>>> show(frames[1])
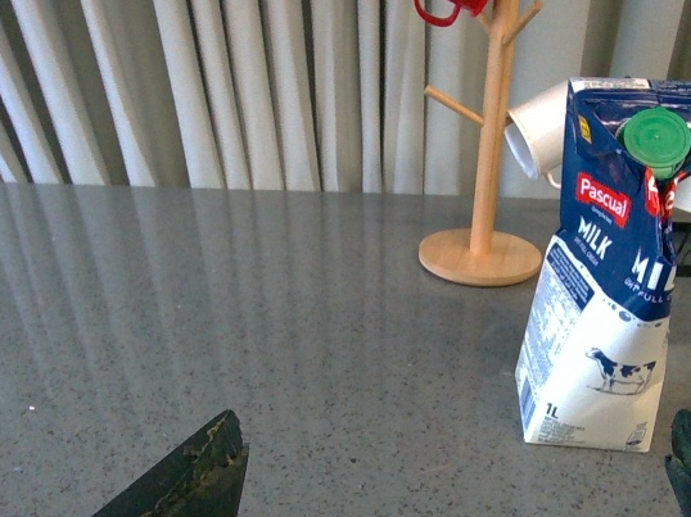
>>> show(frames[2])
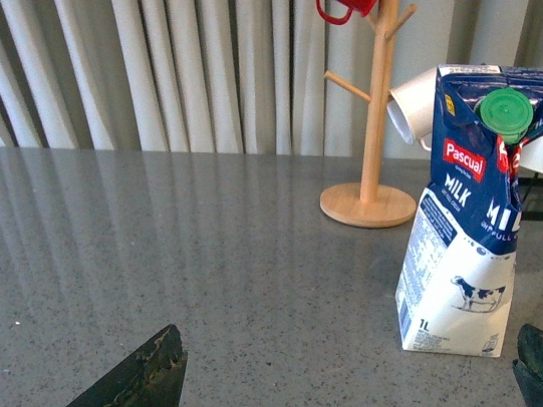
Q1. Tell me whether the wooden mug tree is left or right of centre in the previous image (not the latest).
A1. Right

